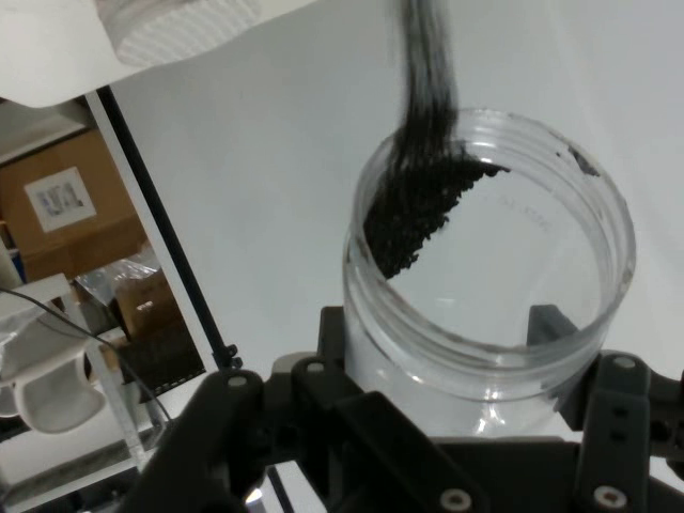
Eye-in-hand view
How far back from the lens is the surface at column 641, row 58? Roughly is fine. 95 centimeters
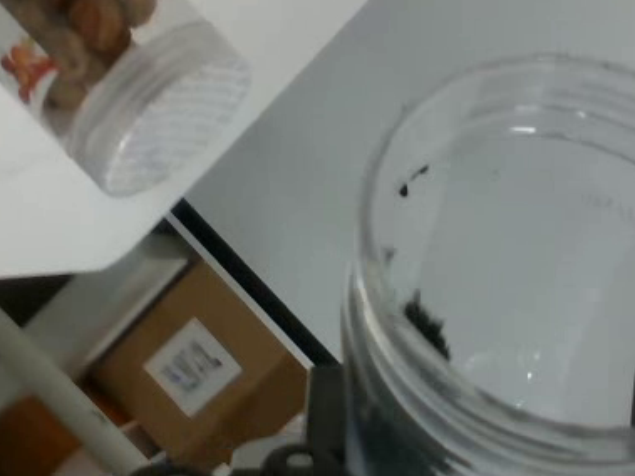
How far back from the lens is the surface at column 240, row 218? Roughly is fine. 117 centimeters
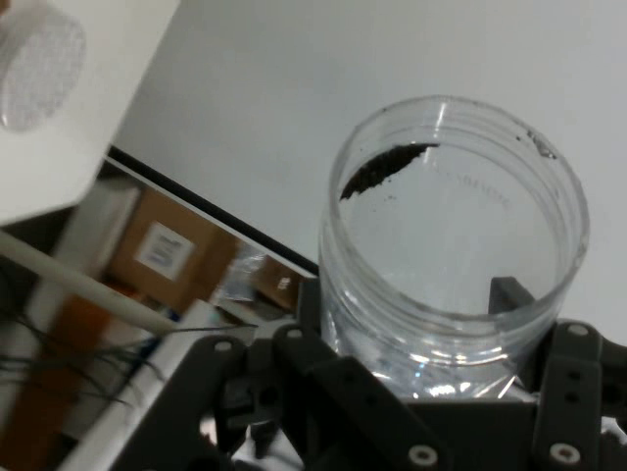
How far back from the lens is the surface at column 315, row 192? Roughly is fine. 110 centimeters
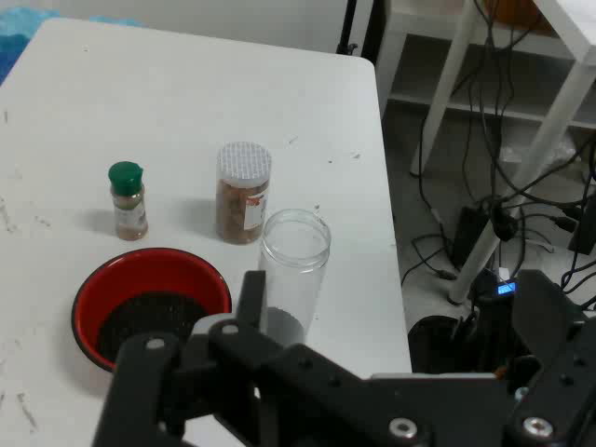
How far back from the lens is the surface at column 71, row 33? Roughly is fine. 98 centimeters
